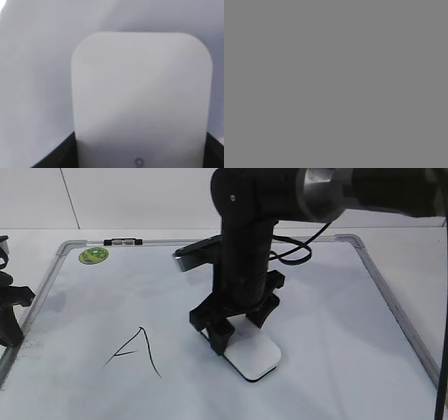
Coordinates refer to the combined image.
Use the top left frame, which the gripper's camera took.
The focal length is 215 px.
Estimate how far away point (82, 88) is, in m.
0.097
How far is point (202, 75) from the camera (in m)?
0.096
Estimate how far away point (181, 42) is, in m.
0.093
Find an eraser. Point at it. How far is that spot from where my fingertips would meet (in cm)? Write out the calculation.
Where the fingertips would meet: pixel (139, 143), depth: about 12.1 cm
Eraser: pixel (140, 101), depth: about 9.8 cm
Ahead = object depth - fingertip depth = 9.8 - 12.1 = -2.3 cm
Right of the fingertips: about 0.1 cm
Down from the fingertips: about -2.4 cm
Total distance = sqrt(ahead^2 + right^2 + down^2) = sqrt((-2.3)^2 + 0.1^2 + (-2.4)^2) = 3.3 cm
